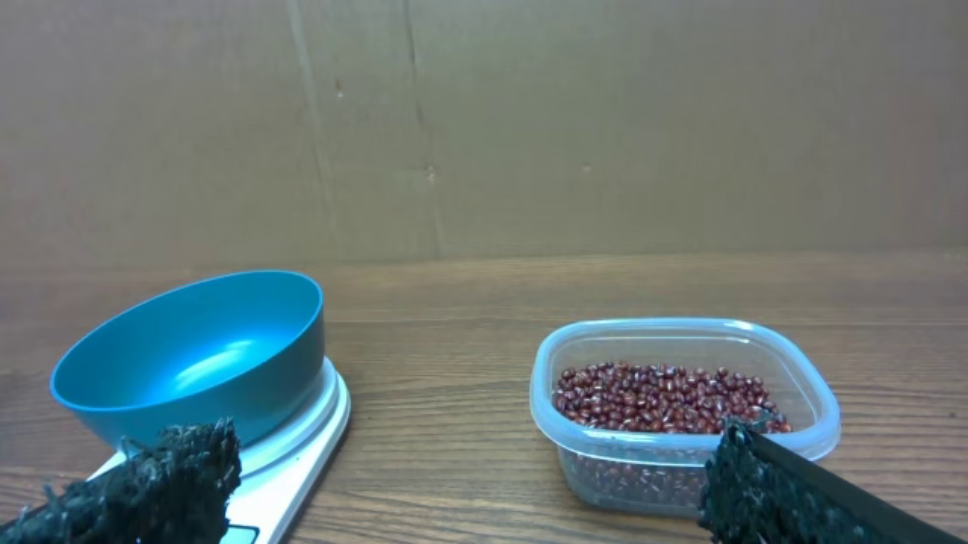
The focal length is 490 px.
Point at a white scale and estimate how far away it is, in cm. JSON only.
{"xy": [283, 460], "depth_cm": 31.7}
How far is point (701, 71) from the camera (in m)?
0.518
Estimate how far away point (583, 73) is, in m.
0.539
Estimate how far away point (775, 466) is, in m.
0.077
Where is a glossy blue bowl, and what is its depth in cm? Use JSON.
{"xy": [206, 355], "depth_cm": 39.5}
